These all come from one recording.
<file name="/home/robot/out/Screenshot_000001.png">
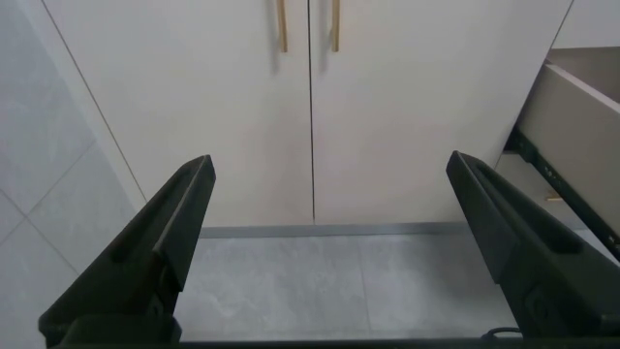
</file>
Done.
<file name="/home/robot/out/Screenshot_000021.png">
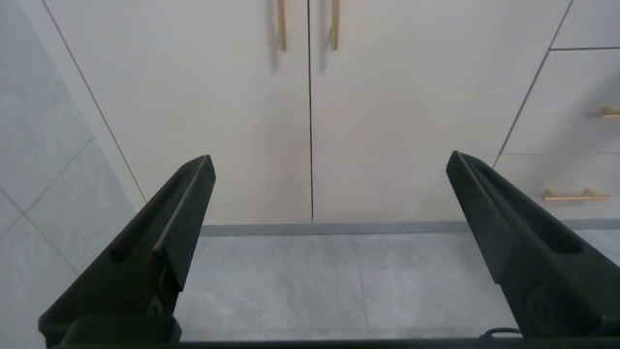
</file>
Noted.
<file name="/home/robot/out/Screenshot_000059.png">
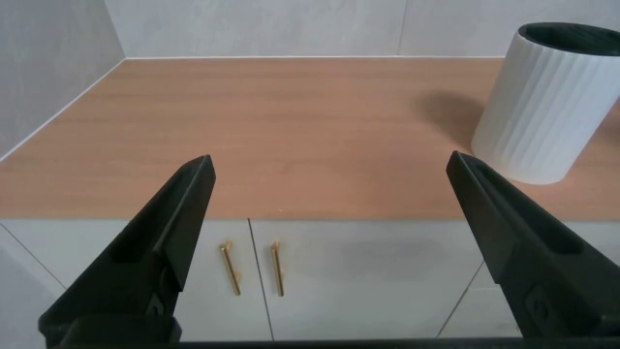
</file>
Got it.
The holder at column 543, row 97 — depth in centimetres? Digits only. 42.0
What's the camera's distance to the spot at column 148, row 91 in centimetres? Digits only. 73.4
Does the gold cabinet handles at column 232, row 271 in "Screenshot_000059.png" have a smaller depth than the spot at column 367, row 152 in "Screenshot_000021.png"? Yes
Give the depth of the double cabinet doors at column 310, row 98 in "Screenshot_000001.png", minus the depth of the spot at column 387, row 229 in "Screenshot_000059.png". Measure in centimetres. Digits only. 10.0
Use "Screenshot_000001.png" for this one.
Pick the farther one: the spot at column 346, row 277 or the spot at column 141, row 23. spot at column 346, row 277
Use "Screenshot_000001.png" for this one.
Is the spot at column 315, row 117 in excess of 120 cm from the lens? No
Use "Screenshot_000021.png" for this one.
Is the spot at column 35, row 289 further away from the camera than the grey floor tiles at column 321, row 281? No
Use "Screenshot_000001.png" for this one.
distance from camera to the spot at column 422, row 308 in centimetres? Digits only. 80.2
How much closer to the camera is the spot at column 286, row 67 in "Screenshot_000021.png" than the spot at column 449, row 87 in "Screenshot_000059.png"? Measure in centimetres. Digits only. 20.5
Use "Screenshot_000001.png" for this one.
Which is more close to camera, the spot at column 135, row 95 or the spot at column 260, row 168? spot at column 135, row 95
